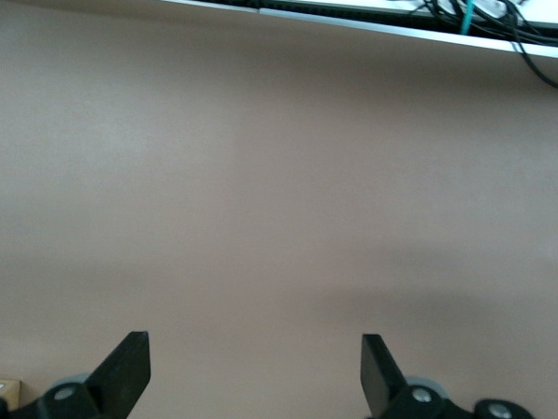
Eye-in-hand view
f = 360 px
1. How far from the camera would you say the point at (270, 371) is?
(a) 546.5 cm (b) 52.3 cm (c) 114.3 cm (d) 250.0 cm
b
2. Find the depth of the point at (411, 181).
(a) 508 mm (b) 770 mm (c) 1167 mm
a
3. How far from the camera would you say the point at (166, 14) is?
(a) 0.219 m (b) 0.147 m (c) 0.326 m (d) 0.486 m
d
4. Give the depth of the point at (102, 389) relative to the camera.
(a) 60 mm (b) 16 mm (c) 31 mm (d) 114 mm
d
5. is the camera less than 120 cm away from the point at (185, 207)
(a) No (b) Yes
b
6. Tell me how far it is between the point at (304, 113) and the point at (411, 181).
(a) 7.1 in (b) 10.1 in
a
